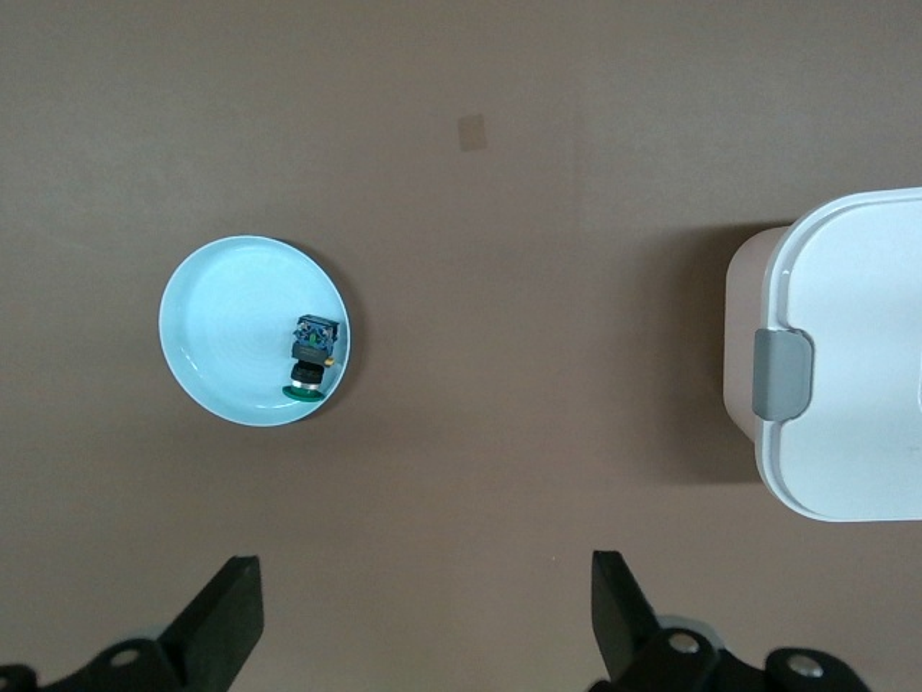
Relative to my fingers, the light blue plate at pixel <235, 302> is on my left.
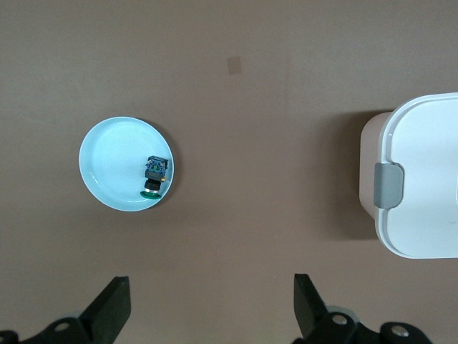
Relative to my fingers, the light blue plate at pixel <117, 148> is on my left.
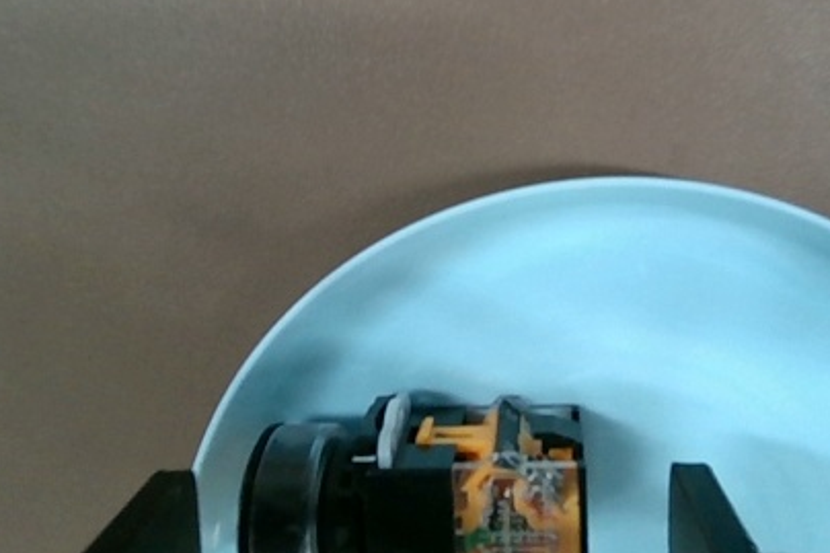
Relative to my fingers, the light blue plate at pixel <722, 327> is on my right.
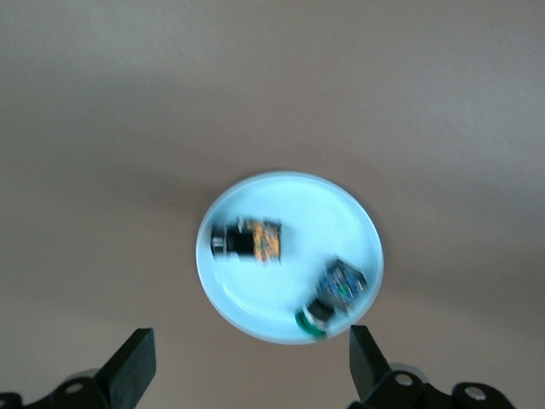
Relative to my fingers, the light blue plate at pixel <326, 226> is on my right.
